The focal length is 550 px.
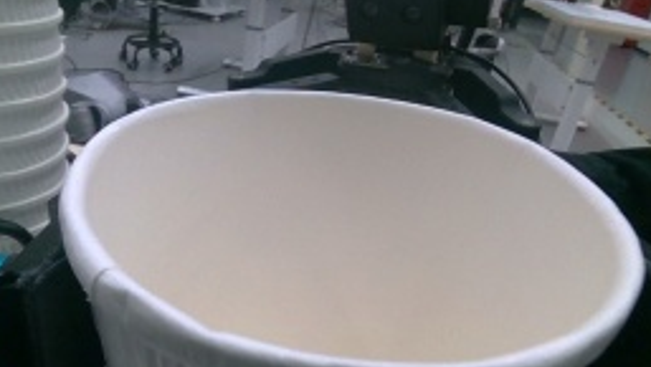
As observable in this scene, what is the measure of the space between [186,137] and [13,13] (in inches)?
6.03

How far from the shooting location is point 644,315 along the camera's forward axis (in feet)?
0.24

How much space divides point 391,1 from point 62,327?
0.629 ft

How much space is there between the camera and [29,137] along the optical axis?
21.4cm

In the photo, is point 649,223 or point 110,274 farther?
point 649,223

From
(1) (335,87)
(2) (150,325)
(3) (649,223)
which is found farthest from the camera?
(3) (649,223)

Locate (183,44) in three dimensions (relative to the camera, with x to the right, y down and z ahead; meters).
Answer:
(-0.935, -0.913, 3.574)

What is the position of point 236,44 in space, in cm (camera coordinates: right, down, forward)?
(-61.3, -95.1, 376.5)

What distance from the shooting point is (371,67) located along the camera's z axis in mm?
238

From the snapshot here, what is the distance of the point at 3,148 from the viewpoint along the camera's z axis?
20.9 cm

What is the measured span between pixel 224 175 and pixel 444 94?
0.15m

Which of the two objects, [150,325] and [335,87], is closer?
[150,325]

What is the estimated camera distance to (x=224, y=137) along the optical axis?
9.2 cm

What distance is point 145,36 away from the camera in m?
3.27

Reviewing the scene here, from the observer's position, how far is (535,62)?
133.83 inches

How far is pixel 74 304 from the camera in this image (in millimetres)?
75

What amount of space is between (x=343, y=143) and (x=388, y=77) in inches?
5.71

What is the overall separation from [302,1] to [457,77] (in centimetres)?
336.5

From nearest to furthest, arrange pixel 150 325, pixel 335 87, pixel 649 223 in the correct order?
pixel 150 325, pixel 335 87, pixel 649 223

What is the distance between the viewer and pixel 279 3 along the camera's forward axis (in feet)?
10.64

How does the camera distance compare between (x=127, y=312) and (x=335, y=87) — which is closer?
(x=127, y=312)

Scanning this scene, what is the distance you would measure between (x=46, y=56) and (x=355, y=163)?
0.571 feet

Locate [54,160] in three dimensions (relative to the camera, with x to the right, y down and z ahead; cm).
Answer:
(-12.0, -1.0, 23.2)
